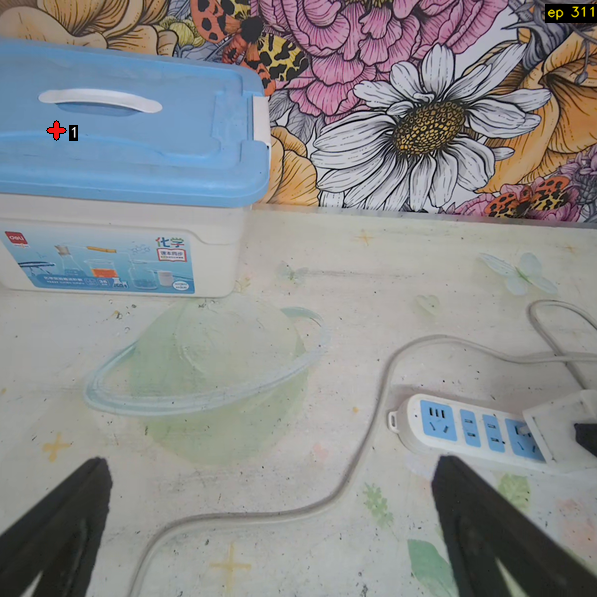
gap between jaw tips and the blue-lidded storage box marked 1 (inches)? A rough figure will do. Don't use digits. Thirteen inches
